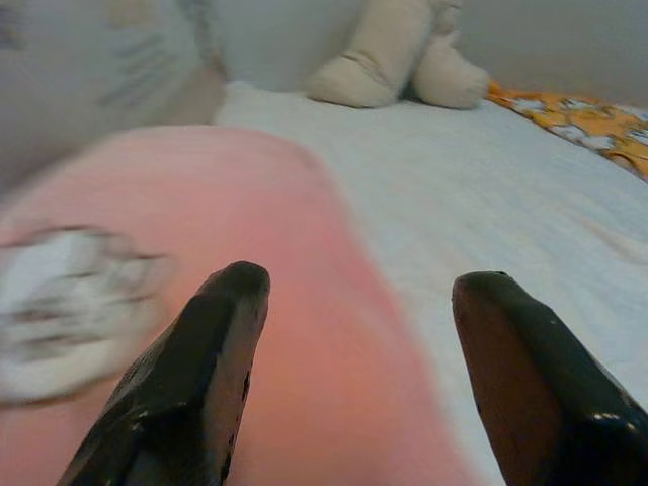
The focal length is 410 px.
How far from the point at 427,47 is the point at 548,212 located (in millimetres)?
632

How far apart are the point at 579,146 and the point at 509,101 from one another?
33.1cm

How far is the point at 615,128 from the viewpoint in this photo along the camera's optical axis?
3.280ft

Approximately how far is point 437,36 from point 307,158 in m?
0.837

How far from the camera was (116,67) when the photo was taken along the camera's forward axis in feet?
1.574

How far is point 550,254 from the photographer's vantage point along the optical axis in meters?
0.485

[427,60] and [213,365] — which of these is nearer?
[213,365]

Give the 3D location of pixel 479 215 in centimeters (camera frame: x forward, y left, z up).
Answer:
(55.7, -20.2, 3.9)

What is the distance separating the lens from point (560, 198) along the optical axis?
24.84 inches

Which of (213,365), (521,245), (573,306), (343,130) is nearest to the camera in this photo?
(213,365)

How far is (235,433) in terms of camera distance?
81 mm

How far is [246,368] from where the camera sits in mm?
87

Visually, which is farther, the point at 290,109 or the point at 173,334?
the point at 290,109

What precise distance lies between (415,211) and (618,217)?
0.305 m

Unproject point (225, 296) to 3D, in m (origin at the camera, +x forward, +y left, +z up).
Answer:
(0.078, 0.020, -0.010)

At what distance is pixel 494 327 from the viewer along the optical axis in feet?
0.263

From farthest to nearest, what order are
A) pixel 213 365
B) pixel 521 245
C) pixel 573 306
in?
pixel 521 245 > pixel 573 306 > pixel 213 365

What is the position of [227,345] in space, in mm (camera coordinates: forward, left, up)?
(68, 17, -17)

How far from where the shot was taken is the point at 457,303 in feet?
0.351

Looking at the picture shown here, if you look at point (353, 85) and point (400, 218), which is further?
point (353, 85)

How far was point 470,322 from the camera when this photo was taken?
3.72 inches

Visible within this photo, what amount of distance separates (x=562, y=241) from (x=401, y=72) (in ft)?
2.228

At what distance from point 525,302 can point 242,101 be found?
0.938m
